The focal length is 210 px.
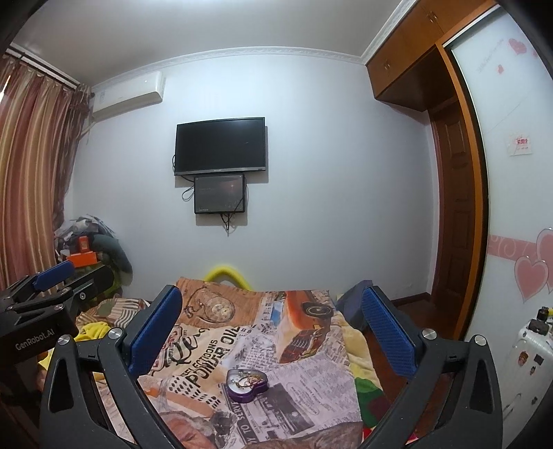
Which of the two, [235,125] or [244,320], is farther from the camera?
[235,125]

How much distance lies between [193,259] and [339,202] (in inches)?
50.43

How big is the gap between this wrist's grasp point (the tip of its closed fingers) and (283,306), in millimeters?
886

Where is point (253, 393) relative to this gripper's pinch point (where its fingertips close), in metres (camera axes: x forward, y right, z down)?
(0.246, -0.037, 0.335)

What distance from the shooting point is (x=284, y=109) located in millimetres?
1593

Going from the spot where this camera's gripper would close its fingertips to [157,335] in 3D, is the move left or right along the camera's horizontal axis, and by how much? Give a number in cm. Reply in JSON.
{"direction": "left", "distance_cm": 5.7}

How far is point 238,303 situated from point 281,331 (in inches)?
10.52

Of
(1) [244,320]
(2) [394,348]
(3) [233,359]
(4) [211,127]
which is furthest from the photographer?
(4) [211,127]

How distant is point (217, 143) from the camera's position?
153.1 cm

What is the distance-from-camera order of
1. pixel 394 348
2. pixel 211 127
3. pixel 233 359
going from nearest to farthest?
1. pixel 394 348
2. pixel 233 359
3. pixel 211 127

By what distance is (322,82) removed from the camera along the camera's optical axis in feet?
5.180

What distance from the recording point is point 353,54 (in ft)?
4.836

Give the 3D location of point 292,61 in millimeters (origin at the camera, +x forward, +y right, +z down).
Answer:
(1548, 218, -1568)

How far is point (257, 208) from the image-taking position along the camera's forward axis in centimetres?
165.5

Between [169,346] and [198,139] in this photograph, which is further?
[198,139]

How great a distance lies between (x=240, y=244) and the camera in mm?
1675

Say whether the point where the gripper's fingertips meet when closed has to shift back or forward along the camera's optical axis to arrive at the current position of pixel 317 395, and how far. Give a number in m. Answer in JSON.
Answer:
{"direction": "forward", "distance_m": 0.235}

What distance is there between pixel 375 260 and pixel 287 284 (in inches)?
32.39

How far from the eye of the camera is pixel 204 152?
153.1 centimetres

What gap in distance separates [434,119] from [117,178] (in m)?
3.162

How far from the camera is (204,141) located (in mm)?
1523

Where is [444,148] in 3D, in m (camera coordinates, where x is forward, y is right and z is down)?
(1.436, 1.691, -0.773)

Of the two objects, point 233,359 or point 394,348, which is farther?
point 233,359

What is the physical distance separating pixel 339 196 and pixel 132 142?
190.5 cm

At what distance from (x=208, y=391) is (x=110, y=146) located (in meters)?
2.176

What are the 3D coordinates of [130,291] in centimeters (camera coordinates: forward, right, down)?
(166.8, -133.3, 60.5)

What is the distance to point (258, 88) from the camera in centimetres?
156.6
